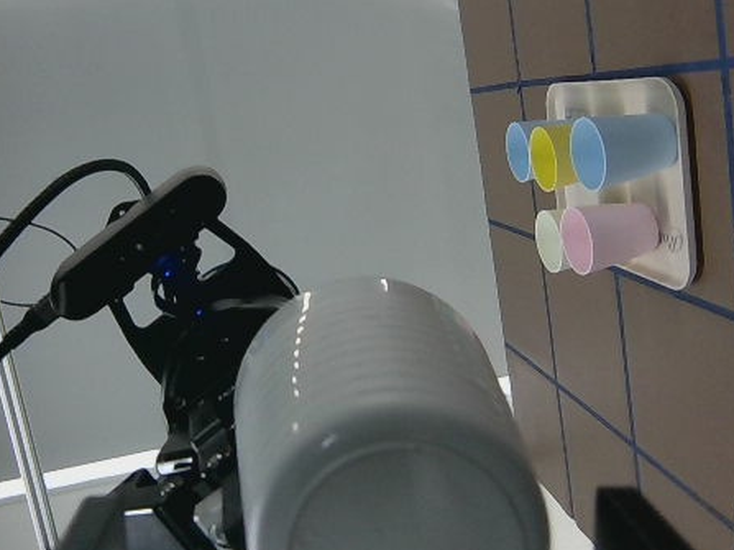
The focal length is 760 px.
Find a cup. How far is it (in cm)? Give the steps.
Pixel: (603, 237)
Edge pixels: (604, 205), (616, 263)
Size in pixels = √((616 − 604)² + (263 − 205)²) = 59 px
True size ≈ 6.4 cm
Depth = focal length × true size / size in pixels = 760 × 6.4 / 59 = 82.4 cm
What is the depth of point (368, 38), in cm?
229.7
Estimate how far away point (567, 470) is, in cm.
124.8
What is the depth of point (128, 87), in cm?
229.2
